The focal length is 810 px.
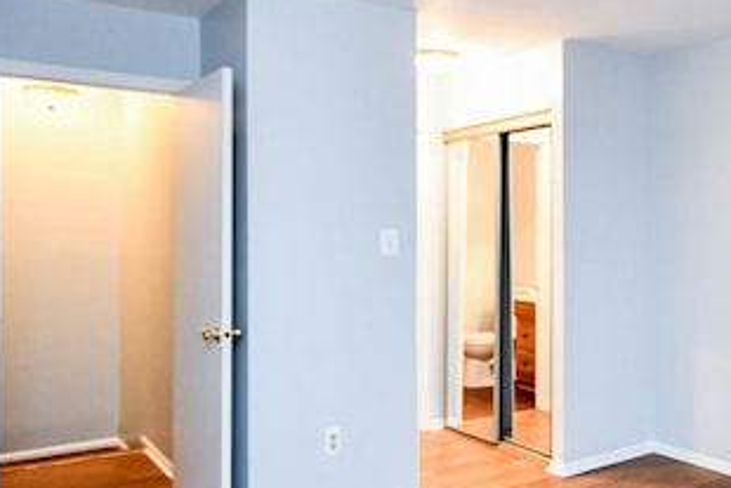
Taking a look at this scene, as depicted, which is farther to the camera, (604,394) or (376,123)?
(604,394)

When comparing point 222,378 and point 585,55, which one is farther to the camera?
point 585,55

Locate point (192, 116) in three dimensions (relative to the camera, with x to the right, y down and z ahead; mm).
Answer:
(-696, -516, 3624)

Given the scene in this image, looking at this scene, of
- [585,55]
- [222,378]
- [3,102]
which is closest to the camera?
[222,378]

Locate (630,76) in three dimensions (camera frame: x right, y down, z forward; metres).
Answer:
(1.44, -0.91, 4.34)

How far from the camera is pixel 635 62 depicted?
172 inches

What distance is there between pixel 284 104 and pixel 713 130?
221 cm

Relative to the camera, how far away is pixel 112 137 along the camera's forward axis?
17.5 feet

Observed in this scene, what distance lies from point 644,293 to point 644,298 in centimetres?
3

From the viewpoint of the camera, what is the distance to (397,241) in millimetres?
3631

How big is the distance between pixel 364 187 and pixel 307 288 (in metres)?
0.50

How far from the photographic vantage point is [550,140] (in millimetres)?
4233

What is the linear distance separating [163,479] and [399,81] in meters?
2.43

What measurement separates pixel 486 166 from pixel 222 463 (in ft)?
9.47

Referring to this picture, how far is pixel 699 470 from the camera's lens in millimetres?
4019

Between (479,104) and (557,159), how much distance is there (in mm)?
850

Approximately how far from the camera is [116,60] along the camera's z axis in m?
3.79

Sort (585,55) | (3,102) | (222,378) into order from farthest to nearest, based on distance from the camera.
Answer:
(3,102) → (585,55) → (222,378)

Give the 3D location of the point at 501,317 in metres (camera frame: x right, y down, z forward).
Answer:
(0.84, 0.45, 4.92)

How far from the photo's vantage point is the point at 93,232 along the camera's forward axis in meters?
5.31

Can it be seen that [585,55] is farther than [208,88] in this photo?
Yes

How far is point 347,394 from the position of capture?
11.5 feet

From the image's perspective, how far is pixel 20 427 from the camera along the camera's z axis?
5.06 metres
